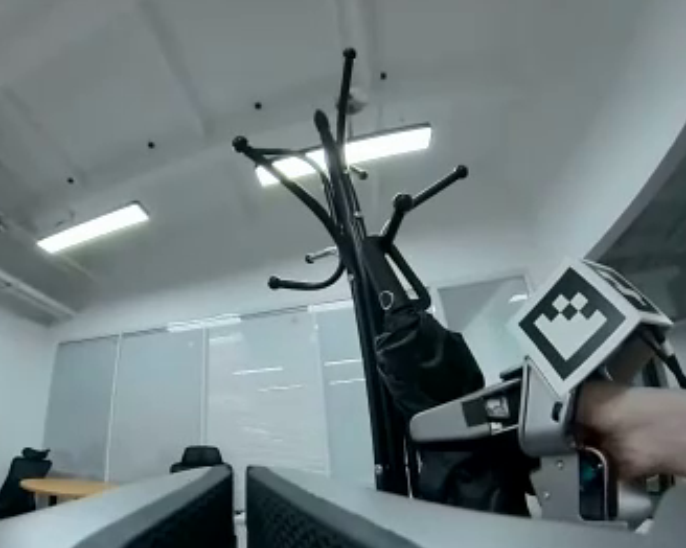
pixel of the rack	[350, 231]
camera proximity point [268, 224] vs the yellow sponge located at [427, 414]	No yellow sponge in this image.
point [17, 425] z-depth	2.12 m.
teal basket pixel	Teal basket not visible.
